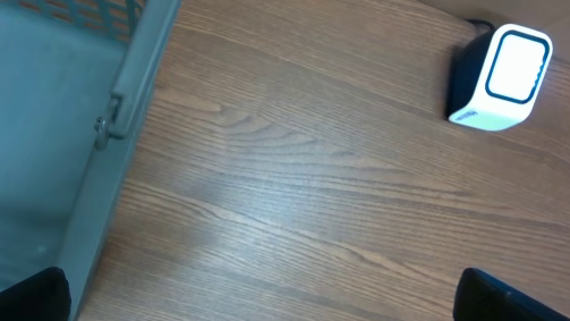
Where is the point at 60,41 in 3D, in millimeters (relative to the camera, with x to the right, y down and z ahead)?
(-266, -141, 413)

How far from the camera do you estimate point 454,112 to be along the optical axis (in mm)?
528

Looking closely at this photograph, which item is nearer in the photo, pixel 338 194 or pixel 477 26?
pixel 338 194

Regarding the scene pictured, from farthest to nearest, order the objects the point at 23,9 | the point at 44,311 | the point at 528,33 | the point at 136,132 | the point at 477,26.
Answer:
the point at 477,26 → the point at 528,33 → the point at 23,9 → the point at 136,132 → the point at 44,311

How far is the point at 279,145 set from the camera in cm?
48.2

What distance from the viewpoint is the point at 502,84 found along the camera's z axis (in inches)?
19.50

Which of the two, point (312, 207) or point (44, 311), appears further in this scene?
point (312, 207)

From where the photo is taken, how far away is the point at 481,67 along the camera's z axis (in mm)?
495

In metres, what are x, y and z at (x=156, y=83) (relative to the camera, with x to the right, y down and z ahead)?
(-0.162, -0.097, 0.453)

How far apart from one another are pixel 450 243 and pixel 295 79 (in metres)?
0.31

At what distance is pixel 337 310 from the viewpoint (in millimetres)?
474

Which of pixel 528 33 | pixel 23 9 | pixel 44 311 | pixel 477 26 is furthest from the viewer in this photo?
pixel 477 26

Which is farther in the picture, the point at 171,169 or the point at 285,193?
the point at 285,193

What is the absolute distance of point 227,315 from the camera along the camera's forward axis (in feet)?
1.44

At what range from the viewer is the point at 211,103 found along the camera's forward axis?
46.7 centimetres

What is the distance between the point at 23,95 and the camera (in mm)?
395

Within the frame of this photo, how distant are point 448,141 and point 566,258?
0.25 meters

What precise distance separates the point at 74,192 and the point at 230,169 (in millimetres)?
183

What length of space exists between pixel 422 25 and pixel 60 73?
0.50 m

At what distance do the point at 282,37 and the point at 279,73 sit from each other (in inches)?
2.00

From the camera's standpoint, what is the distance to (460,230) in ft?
1.75

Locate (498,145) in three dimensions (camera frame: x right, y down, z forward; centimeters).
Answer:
(31.4, -2.2, 56.8)

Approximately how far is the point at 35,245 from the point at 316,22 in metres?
0.45
